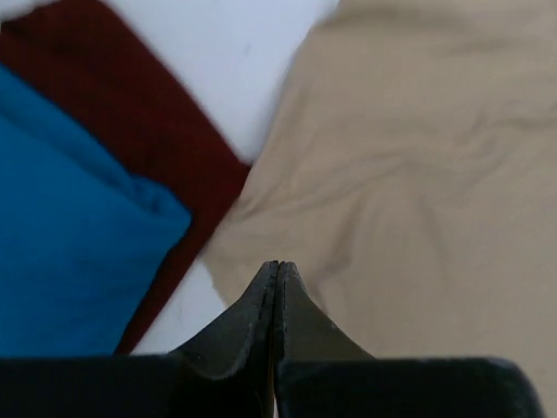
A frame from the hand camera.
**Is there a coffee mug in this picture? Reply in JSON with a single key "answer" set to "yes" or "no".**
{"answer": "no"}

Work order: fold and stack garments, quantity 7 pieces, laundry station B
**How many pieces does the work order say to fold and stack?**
The work order says 7 pieces.

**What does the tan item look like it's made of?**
It looks like it's made of soft fabric.

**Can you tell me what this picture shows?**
It shows blue, dark red and tan pieces of cloth on a white surface, with the dark tips of a gripper at the bottom edge.

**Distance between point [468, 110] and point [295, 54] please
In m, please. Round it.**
0.13 metres

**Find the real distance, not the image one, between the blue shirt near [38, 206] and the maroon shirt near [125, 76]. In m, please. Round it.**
0.09 metres

